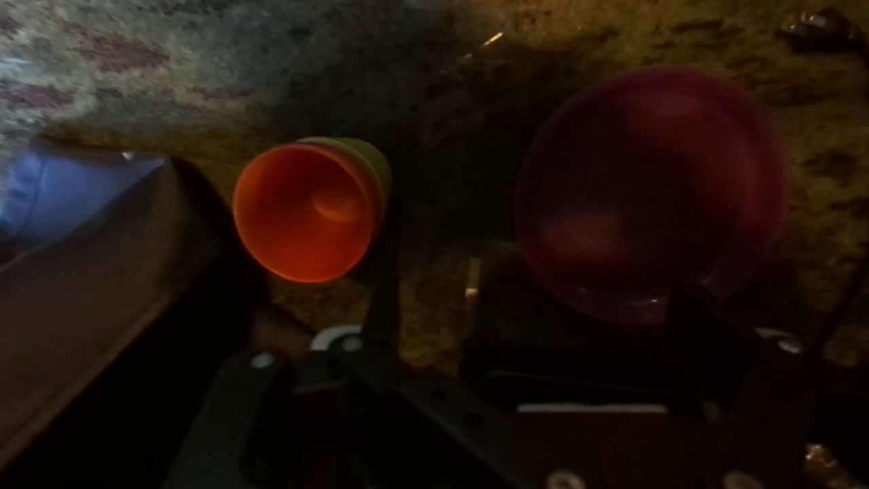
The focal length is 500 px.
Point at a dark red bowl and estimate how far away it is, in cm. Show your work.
Pixel: (652, 190)
Opposite edges: (522, 249), (775, 138)
Size in the image = √((775 - 522)² + (249 - 138)²) = 276 px
Actual size ≈ 18.9 cm
Distance = focal length × actual size / size in the image = 500 × 18.9 / 276 = 34.2 cm
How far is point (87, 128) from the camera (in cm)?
39.4
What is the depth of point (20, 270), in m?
0.272
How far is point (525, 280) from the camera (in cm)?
40.1
